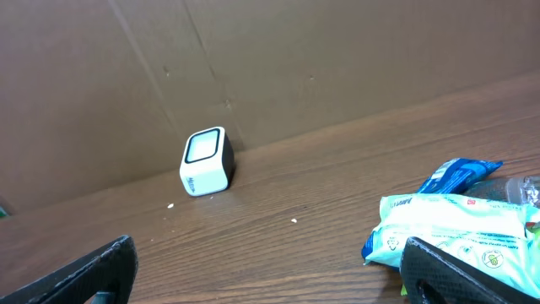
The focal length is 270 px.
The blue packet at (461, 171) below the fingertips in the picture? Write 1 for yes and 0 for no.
0
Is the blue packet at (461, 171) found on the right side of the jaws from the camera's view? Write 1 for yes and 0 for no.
1
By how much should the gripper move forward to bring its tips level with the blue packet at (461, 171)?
0.194 m
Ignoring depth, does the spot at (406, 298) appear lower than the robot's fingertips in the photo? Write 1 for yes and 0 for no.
1
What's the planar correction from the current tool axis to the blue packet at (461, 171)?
0.215 m to the right and 0.075 m down
